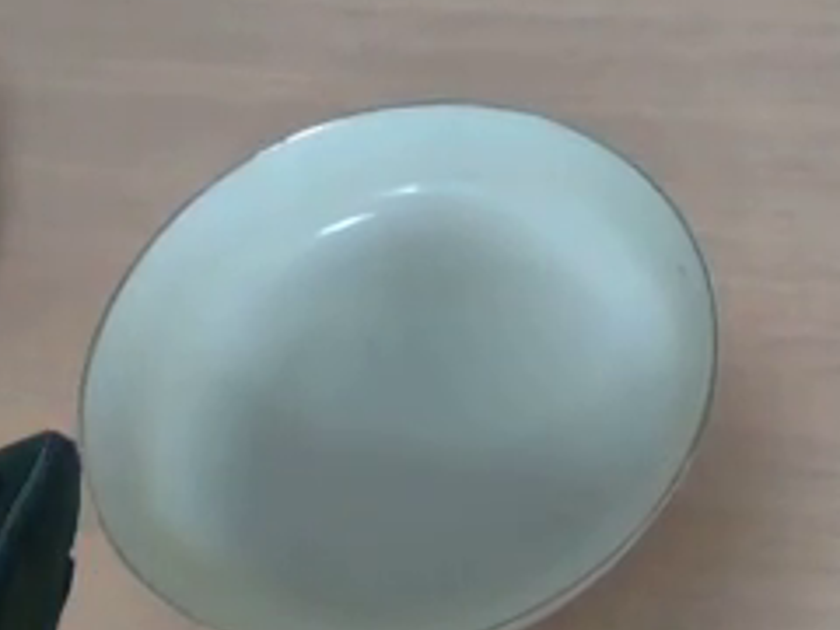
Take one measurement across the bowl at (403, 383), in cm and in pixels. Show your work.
Physical size ≈ 14.5 cm
Edge pixels: (85, 383), (712, 383)
Apparent size = 712 − 85 = 627 px
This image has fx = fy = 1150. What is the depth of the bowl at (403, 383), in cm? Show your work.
Depth = focal length × physical size / apparent size = 1150 × 14.5 / 627 = 26.6 cm
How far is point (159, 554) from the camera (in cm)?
25.2
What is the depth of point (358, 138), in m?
0.28
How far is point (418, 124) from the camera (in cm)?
28.0
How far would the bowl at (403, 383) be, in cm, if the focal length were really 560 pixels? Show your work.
Depth = focal length × physical size / apparent size = 560 × 14.5 / 627 = 13.0 cm
